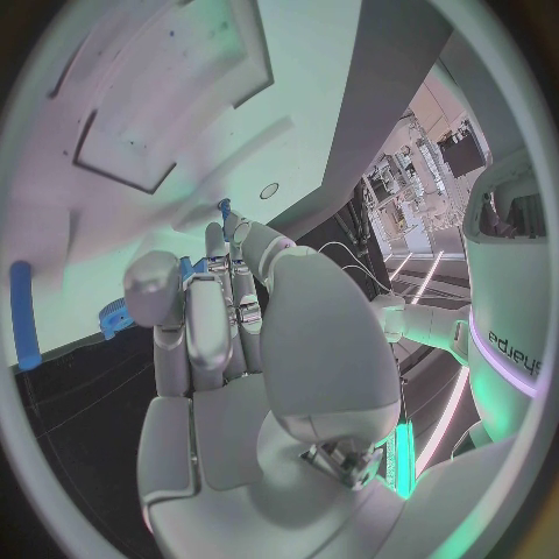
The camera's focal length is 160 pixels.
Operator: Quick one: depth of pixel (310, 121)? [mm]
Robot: 96 mm
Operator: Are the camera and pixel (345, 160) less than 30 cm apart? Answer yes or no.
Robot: Yes
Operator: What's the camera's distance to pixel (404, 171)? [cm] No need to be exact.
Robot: 220 cm
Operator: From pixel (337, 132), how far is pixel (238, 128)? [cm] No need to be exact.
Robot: 11 cm
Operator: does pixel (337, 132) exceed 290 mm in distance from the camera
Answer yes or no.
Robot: No
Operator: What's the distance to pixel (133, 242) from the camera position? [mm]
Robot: 90 mm
